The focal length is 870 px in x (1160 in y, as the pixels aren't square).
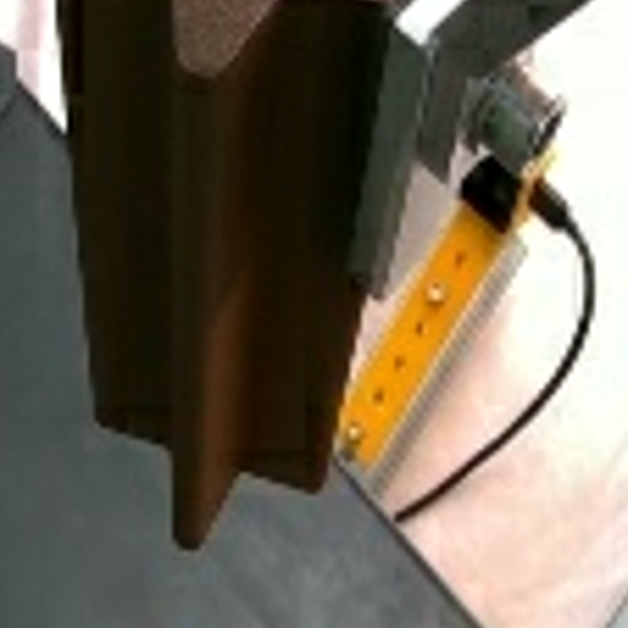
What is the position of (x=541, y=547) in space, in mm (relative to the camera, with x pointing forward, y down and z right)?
(530, 102, 131)

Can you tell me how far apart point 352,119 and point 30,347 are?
0.416 metres

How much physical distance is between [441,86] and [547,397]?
1.454 feet

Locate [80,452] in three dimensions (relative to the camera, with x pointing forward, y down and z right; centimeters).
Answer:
(46.3, 5.7, -12.7)

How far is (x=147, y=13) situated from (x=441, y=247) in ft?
1.397

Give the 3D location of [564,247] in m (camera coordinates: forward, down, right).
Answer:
(0.549, -0.031, 0.149)

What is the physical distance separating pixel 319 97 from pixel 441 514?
463 millimetres

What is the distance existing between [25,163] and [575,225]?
0.345 metres

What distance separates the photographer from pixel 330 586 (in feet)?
1.468

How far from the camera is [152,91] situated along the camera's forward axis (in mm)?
120

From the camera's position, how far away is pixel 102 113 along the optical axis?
0.394ft

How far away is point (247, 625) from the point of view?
16.90 inches

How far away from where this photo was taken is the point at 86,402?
480 millimetres

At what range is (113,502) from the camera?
451mm

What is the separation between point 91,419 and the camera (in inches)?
18.68

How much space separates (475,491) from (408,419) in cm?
5.2

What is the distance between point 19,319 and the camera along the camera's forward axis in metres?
0.502

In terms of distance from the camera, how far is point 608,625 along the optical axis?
49.2 cm
